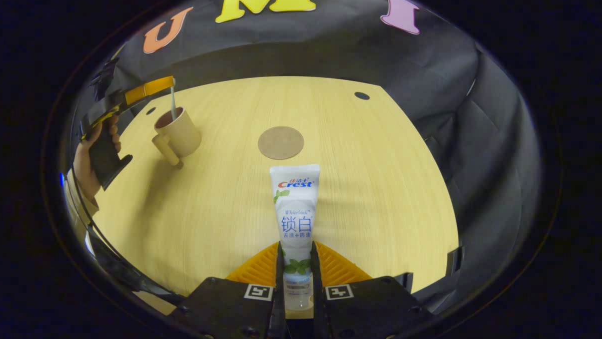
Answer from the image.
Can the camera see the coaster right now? Yep
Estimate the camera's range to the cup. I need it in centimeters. 23.5
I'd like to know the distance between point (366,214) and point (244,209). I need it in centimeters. 19.3
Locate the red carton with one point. Not in view
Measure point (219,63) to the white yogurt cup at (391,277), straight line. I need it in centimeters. White yogurt cup not found
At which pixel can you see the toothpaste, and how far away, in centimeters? (295,209), 12.2 cm
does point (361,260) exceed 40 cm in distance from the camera Nope
